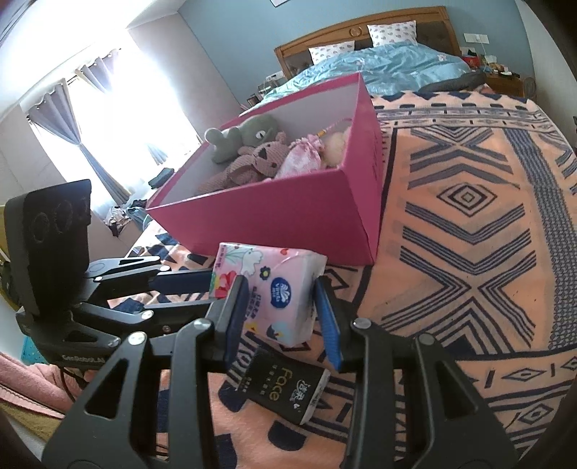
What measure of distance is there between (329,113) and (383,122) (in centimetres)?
10.3

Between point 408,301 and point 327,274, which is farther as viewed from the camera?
point 327,274

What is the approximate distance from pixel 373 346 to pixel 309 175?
9.9cm

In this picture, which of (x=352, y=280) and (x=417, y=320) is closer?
(x=417, y=320)

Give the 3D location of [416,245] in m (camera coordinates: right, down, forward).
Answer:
(0.123, 0.017, 0.171)

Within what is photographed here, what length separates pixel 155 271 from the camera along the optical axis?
0.493ft

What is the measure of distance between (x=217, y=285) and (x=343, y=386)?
0.119 m

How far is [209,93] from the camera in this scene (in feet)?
7.516

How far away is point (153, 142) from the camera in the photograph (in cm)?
208.4

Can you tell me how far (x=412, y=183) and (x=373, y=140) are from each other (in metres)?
0.066

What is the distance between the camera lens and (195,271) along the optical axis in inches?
5.96

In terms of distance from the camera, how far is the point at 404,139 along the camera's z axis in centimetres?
26.9

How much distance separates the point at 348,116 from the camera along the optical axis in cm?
30.0

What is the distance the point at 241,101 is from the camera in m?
2.576

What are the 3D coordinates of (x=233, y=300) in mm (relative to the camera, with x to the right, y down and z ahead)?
(-20, 33, 93)

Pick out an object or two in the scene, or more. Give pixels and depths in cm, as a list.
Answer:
- bed (469, 224): 14.9 cm
- black tissue pack (285, 390): 12.9 cm

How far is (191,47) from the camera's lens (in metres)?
1.950
